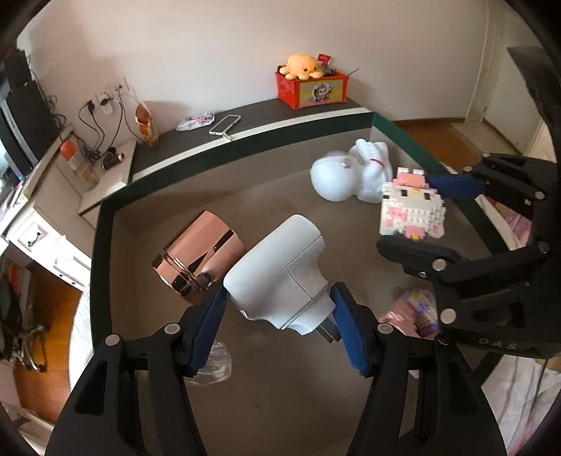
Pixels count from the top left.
Prompt: Which of the white plastic housing @ (x=277, y=284) or the orange plush @ (x=302, y=67) would need the larger backdrop to be photographed in full?
Response: The orange plush.

Prompt: To slide the phone @ (x=228, y=121) away from the white figurine @ (x=339, y=176), which way do I push it, right or left, from the camera's view?
Response: Left.

Prompt: If you set aside whichever of the orange plush @ (x=302, y=67) and the white figurine @ (x=339, y=176) is farther from the camera, is the white figurine @ (x=339, y=176) what remains?
Response: Yes.

Prompt: If a flash went off at the camera, which object would its light reach last, the white plastic housing @ (x=277, y=284) or the white figurine @ (x=339, y=176)?
Response: The white figurine.

Prompt: Which of the orange plush @ (x=302, y=67) or the white figurine @ (x=339, y=176) survives longer if the picture is cropped upward from its bottom?
Response: The orange plush.

Prompt: Treating the picture as a map oriented with north at the top, which is further south: the white figurine @ (x=339, y=176) or the orange plush @ (x=302, y=67)?
Response: The white figurine.

